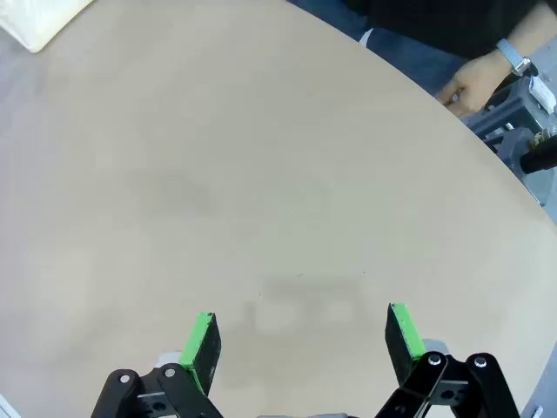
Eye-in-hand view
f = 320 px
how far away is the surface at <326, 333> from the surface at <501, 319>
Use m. It's about 0.201 m.
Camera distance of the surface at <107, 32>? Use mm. About 291 mm from the camera.
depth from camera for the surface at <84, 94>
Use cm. Around 27.4 cm.
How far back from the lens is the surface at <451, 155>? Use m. It's about 0.301 m away.
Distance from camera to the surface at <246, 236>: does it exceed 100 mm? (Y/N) Y
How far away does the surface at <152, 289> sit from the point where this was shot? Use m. Its depth is about 0.248 m.
